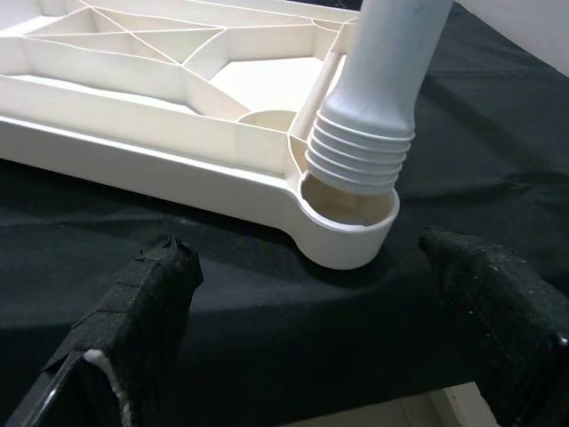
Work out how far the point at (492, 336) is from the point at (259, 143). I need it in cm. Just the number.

16.0

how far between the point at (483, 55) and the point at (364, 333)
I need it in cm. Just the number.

39.1

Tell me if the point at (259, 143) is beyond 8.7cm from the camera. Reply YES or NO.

YES

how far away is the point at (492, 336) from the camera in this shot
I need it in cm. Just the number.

7.1

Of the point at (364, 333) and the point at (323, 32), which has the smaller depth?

point at (364, 333)

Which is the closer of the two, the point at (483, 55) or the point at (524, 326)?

point at (524, 326)

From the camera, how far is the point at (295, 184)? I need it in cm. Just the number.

18.4

